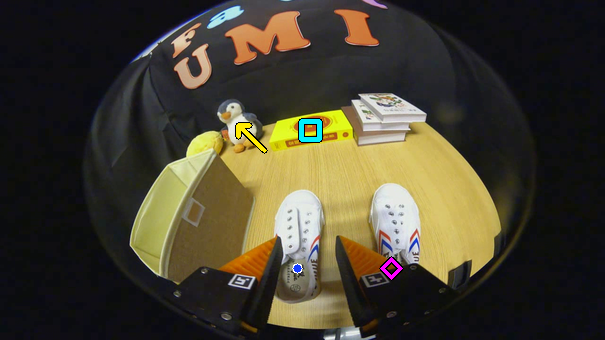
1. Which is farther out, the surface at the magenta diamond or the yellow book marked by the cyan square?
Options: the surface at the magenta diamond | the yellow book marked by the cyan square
the yellow book marked by the cyan square
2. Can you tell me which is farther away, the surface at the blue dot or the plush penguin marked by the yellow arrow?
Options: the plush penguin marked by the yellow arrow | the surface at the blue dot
the plush penguin marked by the yellow arrow
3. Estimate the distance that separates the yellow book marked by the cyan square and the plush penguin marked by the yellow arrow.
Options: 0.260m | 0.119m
0.260m
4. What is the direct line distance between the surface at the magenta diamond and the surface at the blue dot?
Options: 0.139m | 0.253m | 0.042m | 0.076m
0.139m
